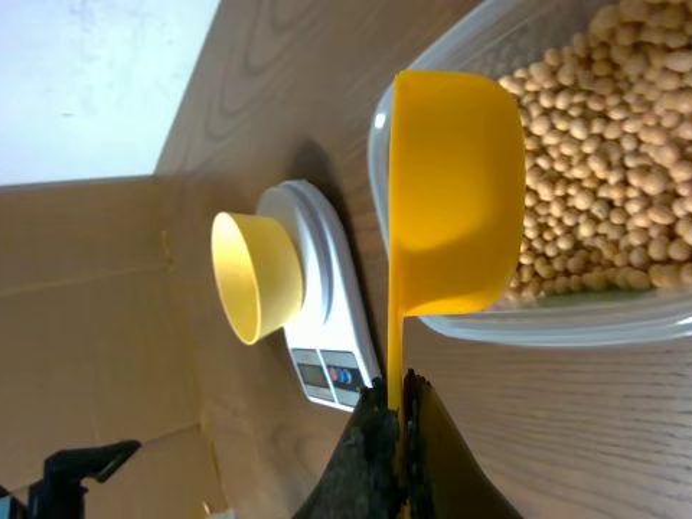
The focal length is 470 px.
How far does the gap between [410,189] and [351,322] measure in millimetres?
298

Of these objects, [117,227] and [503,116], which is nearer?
[503,116]

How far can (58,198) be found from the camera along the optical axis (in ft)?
3.586

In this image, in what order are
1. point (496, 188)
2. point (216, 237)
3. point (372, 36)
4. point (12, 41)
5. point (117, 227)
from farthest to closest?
1. point (117, 227)
2. point (12, 41)
3. point (216, 237)
4. point (372, 36)
5. point (496, 188)

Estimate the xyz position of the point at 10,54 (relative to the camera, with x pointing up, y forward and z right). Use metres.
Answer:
(0.255, 0.610, -0.413)

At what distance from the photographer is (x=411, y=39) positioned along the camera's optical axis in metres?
0.296

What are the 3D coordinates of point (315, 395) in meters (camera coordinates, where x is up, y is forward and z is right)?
(-0.143, 0.496, -0.031)

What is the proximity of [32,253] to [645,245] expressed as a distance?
3.904 ft

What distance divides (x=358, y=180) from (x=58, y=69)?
0.523 m

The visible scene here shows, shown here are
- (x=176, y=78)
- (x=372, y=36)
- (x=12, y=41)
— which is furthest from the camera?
(x=176, y=78)

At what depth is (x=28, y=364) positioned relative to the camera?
3.344ft

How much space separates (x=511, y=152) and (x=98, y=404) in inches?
46.05

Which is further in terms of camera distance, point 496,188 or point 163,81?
point 163,81

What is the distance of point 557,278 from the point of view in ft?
0.568

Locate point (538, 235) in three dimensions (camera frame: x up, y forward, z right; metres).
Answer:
(0.009, 0.179, 0.076)

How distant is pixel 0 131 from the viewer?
32.10 inches

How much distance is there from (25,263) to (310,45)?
36.63 inches

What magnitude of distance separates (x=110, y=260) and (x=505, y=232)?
46.03 inches

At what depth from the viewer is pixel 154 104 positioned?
2.666 feet

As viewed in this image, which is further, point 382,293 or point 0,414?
point 0,414

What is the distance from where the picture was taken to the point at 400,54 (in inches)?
12.07

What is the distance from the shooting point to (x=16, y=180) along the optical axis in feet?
3.407

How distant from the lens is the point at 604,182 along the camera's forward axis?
0.519ft
